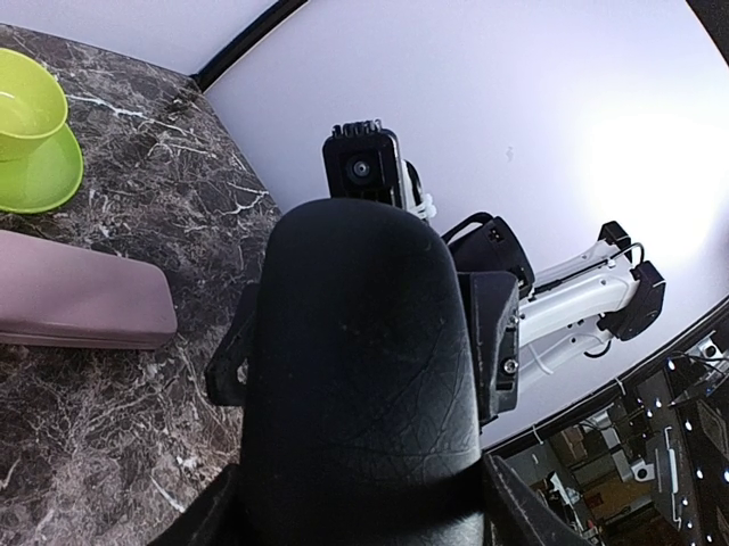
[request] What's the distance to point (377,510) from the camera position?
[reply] 7.2 centimeters
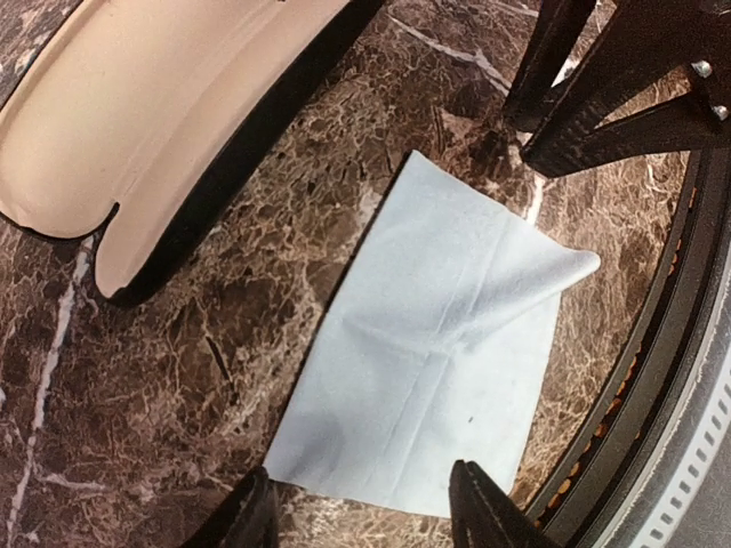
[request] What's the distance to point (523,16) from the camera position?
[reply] 16.5 centimeters
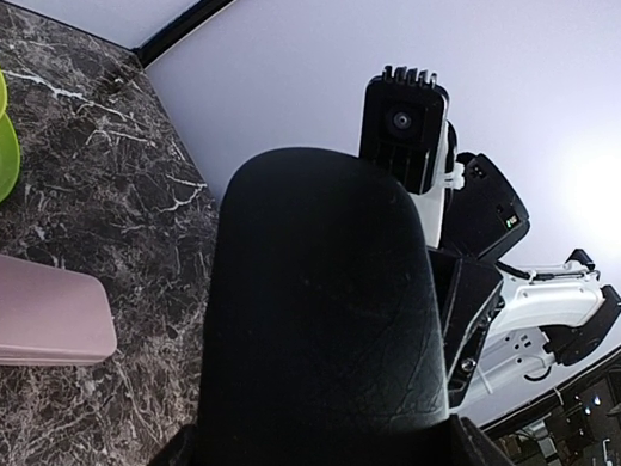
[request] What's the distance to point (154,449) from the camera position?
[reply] 29.3 centimeters
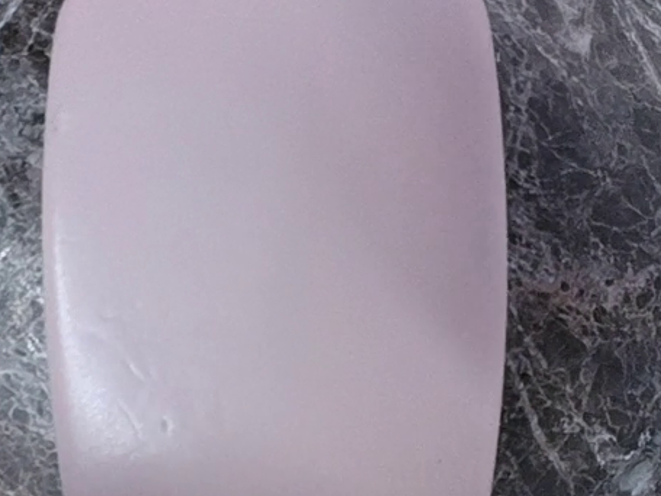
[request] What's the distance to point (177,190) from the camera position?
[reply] 6.4 centimeters
